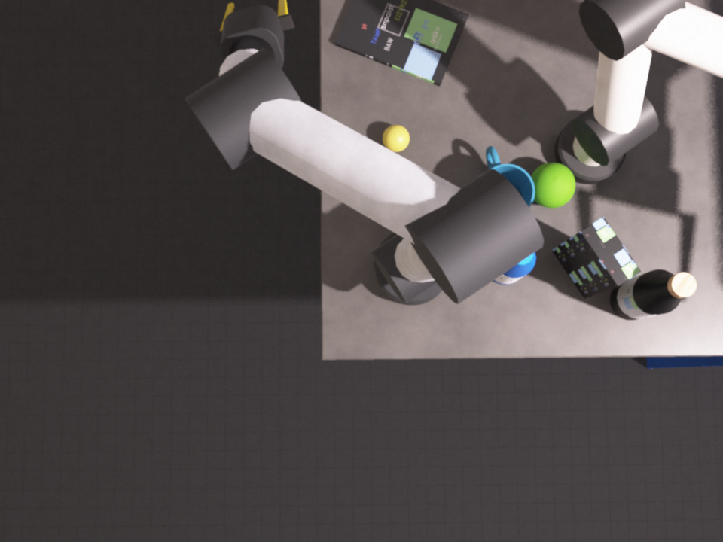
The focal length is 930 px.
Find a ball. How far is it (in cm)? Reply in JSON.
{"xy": [395, 138], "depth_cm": 137.0}
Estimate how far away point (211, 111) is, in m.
0.894
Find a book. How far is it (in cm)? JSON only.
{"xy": [404, 35], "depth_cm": 141.7}
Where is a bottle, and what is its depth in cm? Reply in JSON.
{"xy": [651, 294], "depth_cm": 122.1}
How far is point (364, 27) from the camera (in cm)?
141.9
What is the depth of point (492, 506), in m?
2.271
